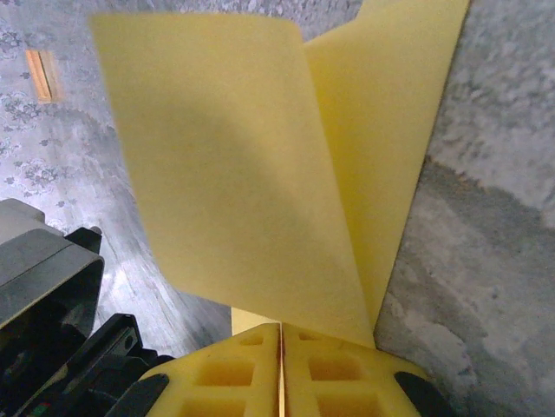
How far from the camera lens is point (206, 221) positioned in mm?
78

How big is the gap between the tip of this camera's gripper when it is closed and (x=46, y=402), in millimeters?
97

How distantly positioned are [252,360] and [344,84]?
57 millimetres

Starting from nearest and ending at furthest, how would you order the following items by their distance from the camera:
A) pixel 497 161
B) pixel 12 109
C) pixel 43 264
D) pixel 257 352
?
pixel 497 161
pixel 257 352
pixel 43 264
pixel 12 109

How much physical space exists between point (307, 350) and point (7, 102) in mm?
719

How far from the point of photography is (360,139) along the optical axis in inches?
2.41

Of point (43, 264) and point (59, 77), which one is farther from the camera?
point (59, 77)

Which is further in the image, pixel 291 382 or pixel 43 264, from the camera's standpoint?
pixel 43 264

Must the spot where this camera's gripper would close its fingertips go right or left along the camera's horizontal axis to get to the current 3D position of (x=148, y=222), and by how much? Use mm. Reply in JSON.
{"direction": "left", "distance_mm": 34}

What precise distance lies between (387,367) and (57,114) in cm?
51.3

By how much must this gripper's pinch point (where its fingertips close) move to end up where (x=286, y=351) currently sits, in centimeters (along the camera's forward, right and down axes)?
(-2.0, 0.1, -0.4)

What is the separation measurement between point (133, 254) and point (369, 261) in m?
0.234

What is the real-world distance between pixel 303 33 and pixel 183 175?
1.54 inches

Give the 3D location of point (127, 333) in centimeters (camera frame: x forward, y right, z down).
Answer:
(16.4, -7.4, 6.1)

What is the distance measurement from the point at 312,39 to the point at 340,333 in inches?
2.42

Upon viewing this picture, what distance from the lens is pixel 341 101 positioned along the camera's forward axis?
0.205 ft

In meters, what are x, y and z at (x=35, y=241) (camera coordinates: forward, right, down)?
(0.098, -0.072, 0.010)

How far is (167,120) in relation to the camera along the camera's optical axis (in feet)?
0.235

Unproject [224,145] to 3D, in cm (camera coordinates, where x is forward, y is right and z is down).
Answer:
(6.8, -1.1, -1.3)

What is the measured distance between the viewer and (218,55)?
0.061 m

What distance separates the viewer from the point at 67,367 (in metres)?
0.138

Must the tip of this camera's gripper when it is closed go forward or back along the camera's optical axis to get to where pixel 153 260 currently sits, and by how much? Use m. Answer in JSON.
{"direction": "forward", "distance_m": 0.121}

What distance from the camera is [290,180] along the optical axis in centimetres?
6.6

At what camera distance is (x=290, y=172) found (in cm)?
6.5

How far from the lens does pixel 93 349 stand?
148 millimetres

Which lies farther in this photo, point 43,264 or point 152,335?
point 152,335

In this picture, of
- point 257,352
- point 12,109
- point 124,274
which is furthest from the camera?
point 12,109
